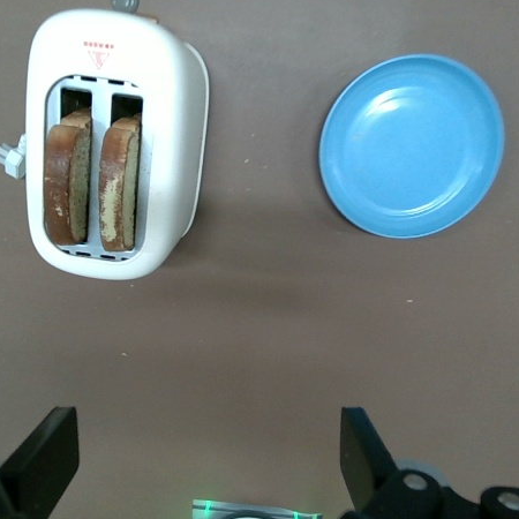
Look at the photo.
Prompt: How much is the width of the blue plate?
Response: To fit around the blue plate, the fingers should spread 20.0 cm.

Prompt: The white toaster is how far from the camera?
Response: Measured from the camera, the white toaster is 35.3 cm away.

